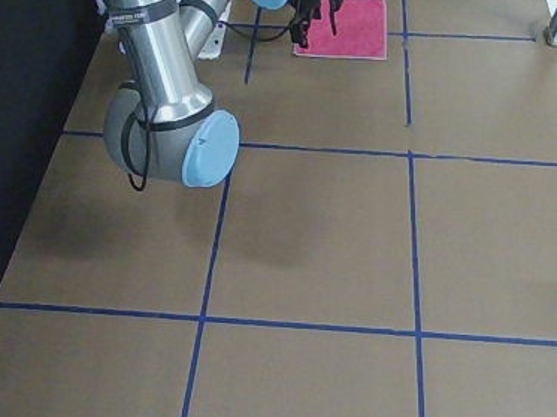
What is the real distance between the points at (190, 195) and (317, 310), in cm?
36.8
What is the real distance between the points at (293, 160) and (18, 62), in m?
0.654
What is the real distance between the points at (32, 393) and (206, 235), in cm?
40.6
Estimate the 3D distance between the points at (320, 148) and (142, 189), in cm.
39.7
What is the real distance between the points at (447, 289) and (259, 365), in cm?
38.0
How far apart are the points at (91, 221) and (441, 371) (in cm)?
74.1
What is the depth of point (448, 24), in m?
1.488
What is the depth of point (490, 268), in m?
1.079
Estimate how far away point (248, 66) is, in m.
1.395
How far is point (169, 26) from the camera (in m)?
0.720
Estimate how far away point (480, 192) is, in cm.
118.0
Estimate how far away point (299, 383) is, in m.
0.958
